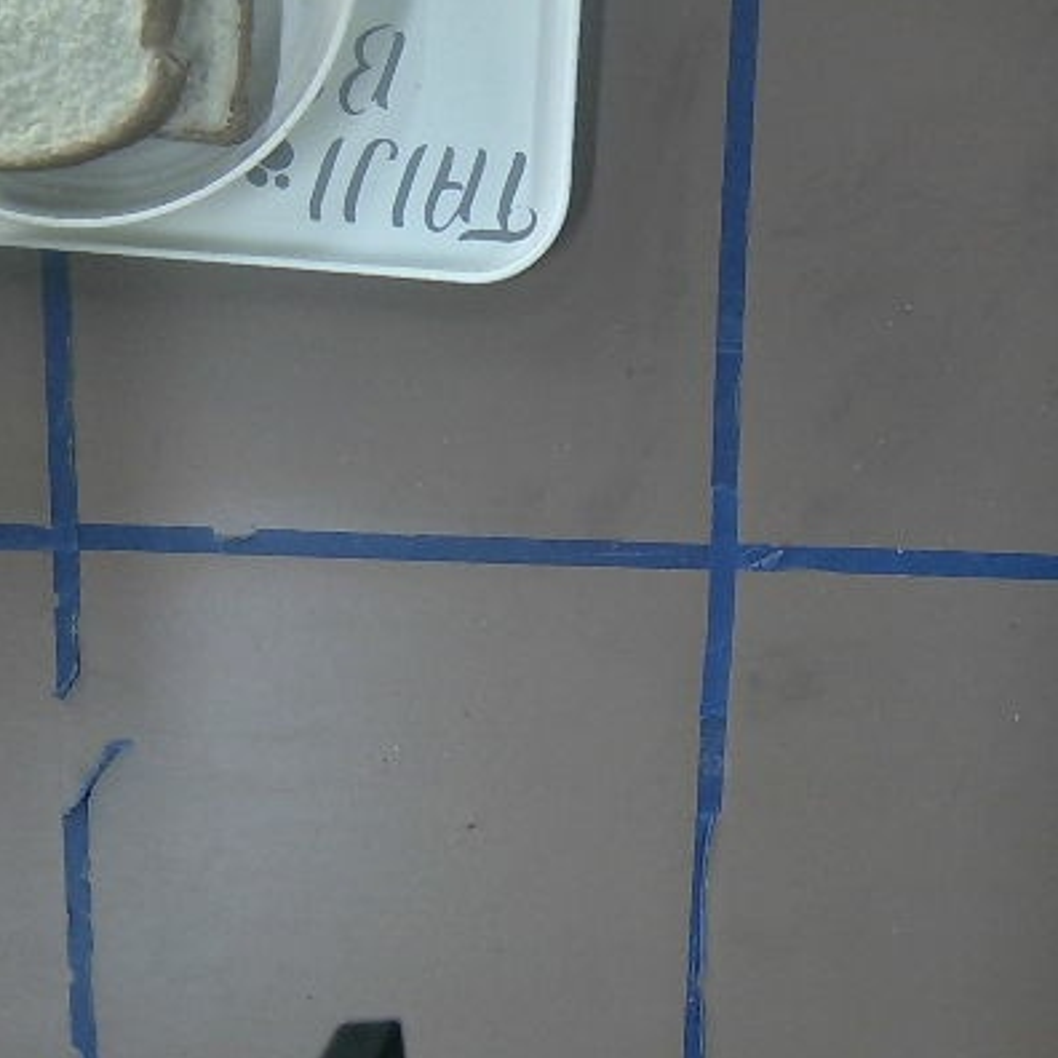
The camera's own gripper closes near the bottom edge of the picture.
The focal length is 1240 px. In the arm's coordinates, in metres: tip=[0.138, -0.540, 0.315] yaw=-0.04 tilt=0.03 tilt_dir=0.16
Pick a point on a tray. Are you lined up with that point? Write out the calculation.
Tray: at (444, 100)
Going straight down, the gripper lands at: (690, 658)
Error right in the picture ≈ -0.082 m
Error up in the picture ≈ 0.204 m
Picture right, in the arm's axes = (cos(yaw), sin(yaw)) = (cos(-0.04), sin(-0.04)) = (0.999, -0.040)
Picture up, in the arm's axes = (-sin(yaw), cos(yaw)) = (0.040, 0.999)
Move = error right · picture right + error up · picture up = -0.082 · (0.999, -0.040) + 0.204 · (0.040, 0.999) = (-0.074, 0.207) m
New position = tip + move = (0.138, -0.540) + (-0.074, 0.207) = (0.064, -0.333) m
Distance to move = √((-0.074)² + 0.207²) = 0.220 m
Lined up (within 0.02 m)? 0.220 ≥ 0.02, so no
